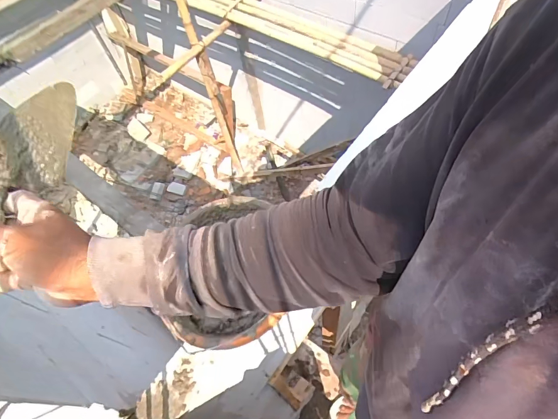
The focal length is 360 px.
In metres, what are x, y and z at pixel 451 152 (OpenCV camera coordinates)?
(0.117, -0.038, 0.236)

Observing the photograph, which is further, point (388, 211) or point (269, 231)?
point (269, 231)

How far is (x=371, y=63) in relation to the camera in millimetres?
2427

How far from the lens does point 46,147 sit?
43.2 cm

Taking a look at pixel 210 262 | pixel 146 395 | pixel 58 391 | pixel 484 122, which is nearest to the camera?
pixel 484 122

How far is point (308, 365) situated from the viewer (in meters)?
1.33

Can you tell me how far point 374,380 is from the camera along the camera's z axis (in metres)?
0.38

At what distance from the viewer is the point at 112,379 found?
75.0 centimetres

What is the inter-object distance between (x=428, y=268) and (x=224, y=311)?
20.9 cm

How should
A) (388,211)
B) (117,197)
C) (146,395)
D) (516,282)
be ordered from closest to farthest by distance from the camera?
(516,282) < (388,211) < (146,395) < (117,197)

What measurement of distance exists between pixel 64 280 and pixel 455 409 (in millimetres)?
333

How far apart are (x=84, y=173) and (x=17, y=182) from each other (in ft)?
5.29

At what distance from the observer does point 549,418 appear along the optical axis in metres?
0.17

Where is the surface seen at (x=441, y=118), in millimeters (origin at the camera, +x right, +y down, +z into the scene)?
(122, -68, 262)

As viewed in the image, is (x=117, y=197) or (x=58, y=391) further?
(x=117, y=197)

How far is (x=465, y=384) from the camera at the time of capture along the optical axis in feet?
0.72

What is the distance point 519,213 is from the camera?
186mm

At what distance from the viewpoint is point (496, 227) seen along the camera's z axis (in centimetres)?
19.7

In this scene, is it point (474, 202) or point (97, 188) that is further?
point (97, 188)

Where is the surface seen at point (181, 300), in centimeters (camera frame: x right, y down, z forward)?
(-9.4, 8.8, 35.6)

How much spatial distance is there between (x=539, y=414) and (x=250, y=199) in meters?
0.54

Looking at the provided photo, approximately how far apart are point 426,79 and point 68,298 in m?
1.15

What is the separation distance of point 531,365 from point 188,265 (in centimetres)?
27.1
